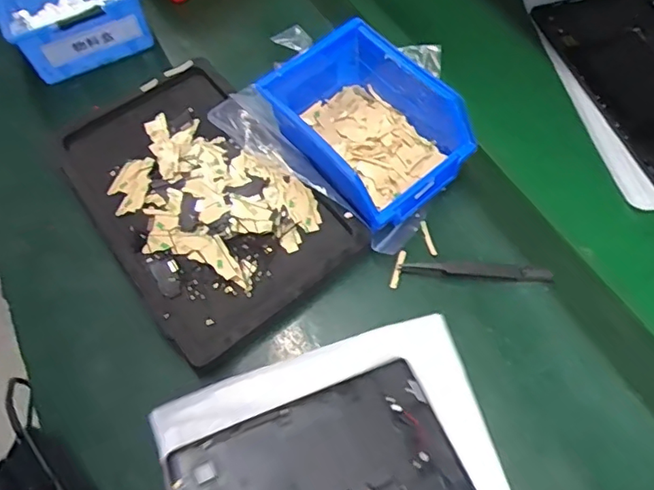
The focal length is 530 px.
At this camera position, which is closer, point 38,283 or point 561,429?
point 561,429

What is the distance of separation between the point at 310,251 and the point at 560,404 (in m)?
0.202

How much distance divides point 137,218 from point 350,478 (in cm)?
25.6

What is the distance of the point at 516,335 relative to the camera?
378 millimetres

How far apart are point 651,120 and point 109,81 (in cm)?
55.4

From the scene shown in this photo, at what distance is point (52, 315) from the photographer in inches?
15.39

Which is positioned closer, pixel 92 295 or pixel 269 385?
pixel 269 385

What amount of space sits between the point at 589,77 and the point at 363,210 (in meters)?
0.304

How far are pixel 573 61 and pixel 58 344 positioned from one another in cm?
53.5

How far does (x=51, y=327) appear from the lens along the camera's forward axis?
0.386 m

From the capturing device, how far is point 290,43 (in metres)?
0.464

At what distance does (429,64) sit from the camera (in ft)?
1.634

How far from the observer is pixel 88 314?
0.393 m

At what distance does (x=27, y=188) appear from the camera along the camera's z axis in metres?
0.490

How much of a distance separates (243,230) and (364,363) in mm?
141

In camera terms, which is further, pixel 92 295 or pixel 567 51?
pixel 567 51

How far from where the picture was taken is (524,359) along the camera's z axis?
1.220ft

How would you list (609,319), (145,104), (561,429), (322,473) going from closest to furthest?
(322,473), (561,429), (609,319), (145,104)

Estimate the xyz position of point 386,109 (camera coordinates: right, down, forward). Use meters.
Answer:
(0.052, -0.119, 0.457)

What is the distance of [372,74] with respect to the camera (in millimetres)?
492

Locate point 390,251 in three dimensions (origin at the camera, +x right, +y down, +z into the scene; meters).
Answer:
(0.048, 0.004, 0.401)

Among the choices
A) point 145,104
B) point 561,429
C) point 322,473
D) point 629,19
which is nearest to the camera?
point 322,473

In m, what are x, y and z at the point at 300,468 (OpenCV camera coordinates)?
(-0.015, 0.127, 0.311)
